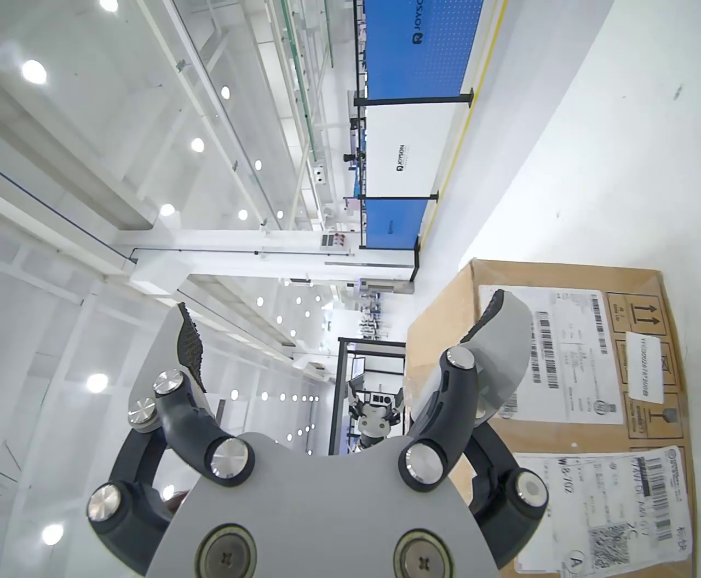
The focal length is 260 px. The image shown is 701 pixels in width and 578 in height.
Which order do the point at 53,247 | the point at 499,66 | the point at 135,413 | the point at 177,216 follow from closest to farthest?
the point at 135,413 → the point at 499,66 → the point at 53,247 → the point at 177,216

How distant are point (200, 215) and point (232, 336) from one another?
212.0cm

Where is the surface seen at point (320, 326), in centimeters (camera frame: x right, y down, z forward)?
(-55.6, 103.3, 635.3)

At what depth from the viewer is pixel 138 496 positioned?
0.199 ft

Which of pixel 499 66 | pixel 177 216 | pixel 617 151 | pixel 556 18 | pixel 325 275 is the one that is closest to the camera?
pixel 617 151

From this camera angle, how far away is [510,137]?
69.04 inches

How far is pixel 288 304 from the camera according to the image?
6315 mm

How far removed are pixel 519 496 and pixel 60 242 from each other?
3.992m

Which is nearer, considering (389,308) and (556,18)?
(556,18)

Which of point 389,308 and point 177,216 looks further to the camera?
point 389,308

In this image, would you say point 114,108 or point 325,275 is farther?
point 325,275

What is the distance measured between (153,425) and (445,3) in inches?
121.52

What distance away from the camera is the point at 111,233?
339.2 cm

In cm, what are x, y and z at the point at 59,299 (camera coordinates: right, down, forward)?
(-301.9, 16.1, 265.6)

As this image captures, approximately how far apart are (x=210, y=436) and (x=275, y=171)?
19.844 feet

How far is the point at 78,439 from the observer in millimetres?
2569

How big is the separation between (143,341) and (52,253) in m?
1.492

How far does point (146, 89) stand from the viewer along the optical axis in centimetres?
310.8

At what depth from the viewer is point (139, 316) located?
3.555 meters

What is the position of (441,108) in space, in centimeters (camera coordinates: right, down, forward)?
(106.0, -189.6, 274.3)

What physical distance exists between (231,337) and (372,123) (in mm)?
4185

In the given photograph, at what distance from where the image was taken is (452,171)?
10.143 feet

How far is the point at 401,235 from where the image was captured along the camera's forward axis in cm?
484.5
